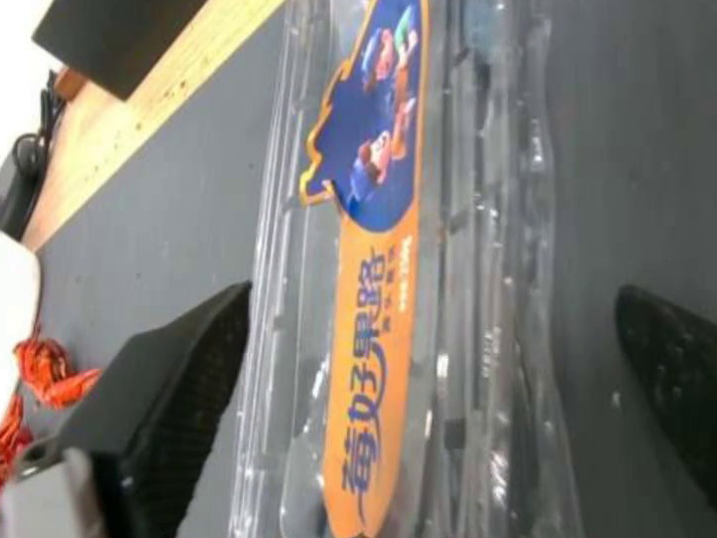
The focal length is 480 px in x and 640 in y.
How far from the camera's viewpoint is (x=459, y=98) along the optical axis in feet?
0.532

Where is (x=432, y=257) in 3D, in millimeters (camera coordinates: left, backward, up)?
(-23, -152, 3)

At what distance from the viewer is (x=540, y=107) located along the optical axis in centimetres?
14.7

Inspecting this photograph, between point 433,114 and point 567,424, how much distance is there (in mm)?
88

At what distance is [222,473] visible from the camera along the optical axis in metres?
0.201

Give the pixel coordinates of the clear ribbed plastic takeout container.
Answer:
(410, 340)

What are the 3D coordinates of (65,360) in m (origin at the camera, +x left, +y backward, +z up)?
(0.200, -0.339, -0.047)

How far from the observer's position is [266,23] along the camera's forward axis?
0.280 m

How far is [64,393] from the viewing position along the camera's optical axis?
0.315m

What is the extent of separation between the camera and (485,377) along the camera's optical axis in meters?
0.135

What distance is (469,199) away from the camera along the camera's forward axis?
0.499 feet

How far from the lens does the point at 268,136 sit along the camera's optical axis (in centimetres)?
24.4
